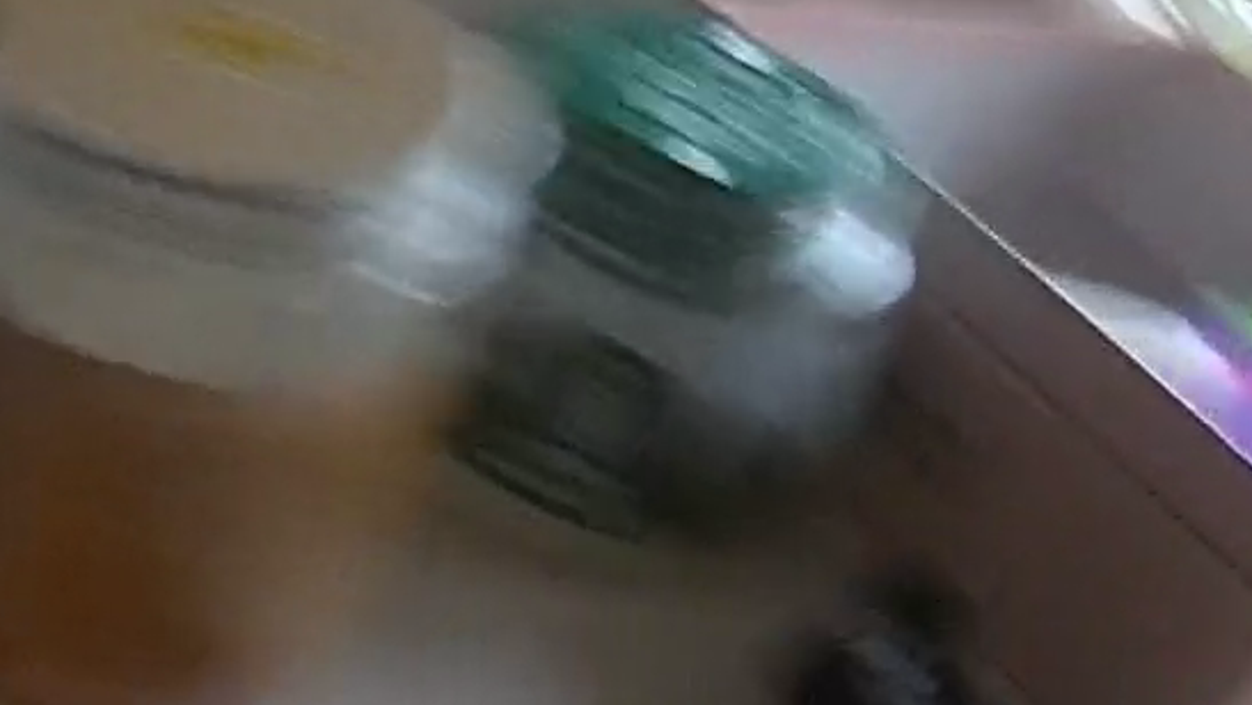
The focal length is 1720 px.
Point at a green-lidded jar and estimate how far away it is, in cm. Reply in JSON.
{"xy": [690, 330], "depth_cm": 27.5}
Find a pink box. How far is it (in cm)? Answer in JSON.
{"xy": [1136, 568], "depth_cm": 29.3}
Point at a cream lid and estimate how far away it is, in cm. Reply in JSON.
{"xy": [220, 60], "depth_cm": 20.0}
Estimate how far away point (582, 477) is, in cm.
28.3
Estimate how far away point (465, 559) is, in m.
0.293
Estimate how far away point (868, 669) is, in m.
0.270
